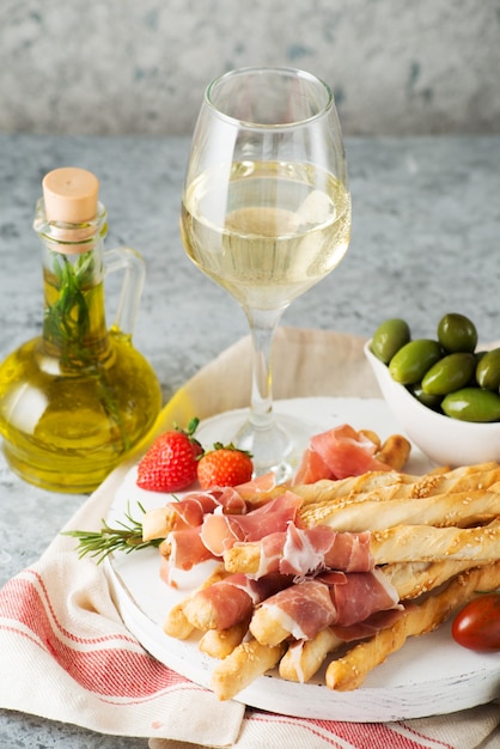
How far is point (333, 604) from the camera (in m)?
0.767
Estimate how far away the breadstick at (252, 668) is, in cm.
75.3
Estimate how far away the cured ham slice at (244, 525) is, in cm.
80.0
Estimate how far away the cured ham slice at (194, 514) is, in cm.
82.0
